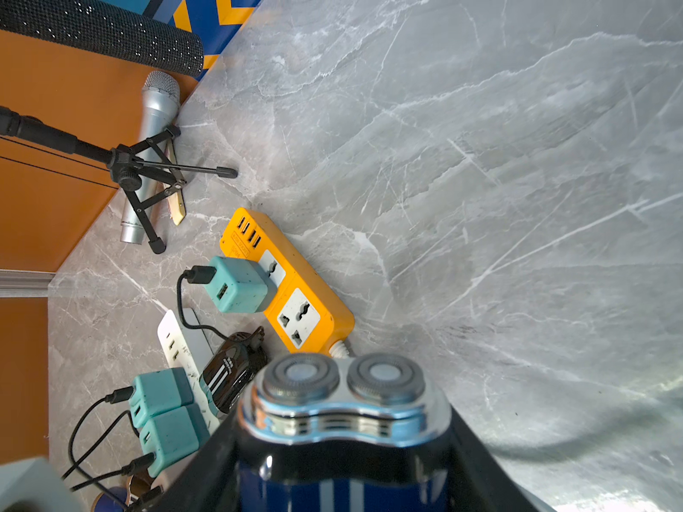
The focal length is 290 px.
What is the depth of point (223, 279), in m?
0.22
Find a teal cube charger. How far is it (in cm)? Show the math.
Location: (163, 391)
Edge pixels: (151, 372), (164, 412)
Apparent span = sqrt((164 - 151)^2 + (412 - 372)^2) = 42 px
Physical span ≈ 3.8 cm
Depth = focal length * physical span / apparent span = 290 * 3.8 / 42 = 26.2 cm
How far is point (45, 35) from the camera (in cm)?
23.0
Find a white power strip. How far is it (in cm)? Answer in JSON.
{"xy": [186, 347], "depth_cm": 31.5}
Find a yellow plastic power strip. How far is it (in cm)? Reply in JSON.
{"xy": [311, 318], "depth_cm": 22.6}
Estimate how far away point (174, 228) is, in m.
0.40
